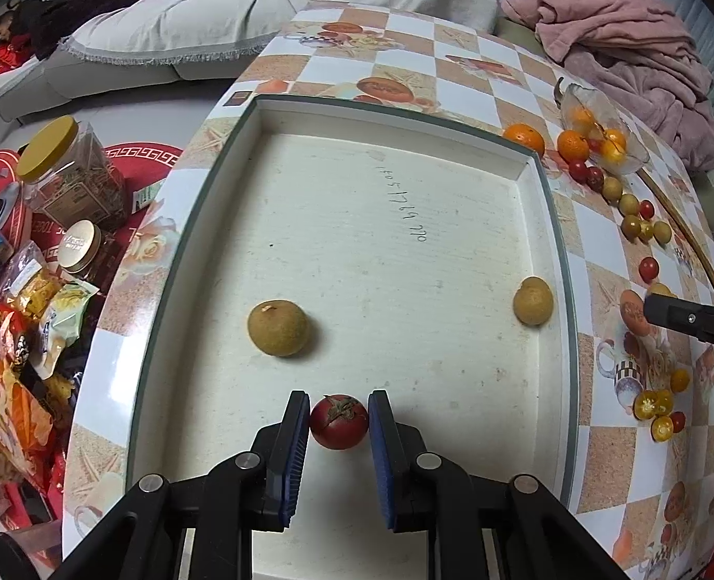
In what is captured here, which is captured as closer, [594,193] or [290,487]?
[290,487]

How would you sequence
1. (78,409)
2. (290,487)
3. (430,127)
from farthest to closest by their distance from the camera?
(430,127), (78,409), (290,487)

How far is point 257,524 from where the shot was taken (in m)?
0.060

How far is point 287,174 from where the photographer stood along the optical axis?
0.653ft

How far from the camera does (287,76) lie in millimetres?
255

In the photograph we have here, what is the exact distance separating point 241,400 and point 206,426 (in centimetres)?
2.3

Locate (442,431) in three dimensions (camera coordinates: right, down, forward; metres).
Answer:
(0.045, 0.071, 0.147)

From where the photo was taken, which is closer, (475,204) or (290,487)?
(290,487)

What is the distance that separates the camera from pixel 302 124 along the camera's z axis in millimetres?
211

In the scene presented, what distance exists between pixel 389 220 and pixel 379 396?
0.115m

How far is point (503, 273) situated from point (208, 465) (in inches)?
7.91

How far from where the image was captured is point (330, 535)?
4.77 inches

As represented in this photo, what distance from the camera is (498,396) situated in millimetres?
158

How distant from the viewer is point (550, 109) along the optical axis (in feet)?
0.980

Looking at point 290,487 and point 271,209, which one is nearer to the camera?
point 290,487

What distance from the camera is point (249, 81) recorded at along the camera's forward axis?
0.820 ft

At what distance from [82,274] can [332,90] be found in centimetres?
36.6

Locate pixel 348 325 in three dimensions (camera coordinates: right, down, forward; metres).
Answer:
(-0.004, 0.018, 0.163)

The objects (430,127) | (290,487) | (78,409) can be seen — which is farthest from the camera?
(430,127)

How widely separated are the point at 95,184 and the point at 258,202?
33.7cm

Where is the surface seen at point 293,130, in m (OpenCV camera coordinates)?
(-0.045, -0.120, 0.214)

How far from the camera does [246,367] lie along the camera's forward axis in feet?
0.489

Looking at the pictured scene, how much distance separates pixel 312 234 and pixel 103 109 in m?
1.701
